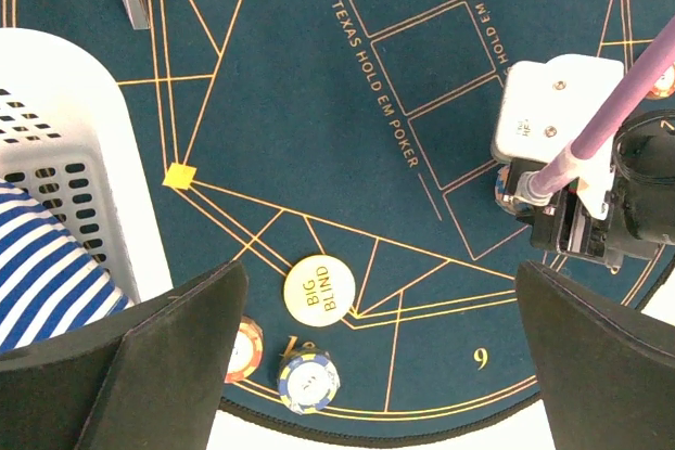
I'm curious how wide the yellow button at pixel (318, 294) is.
5.0 cm.

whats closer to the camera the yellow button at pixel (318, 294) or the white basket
The white basket.

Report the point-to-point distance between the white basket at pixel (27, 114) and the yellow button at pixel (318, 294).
19.7 cm.

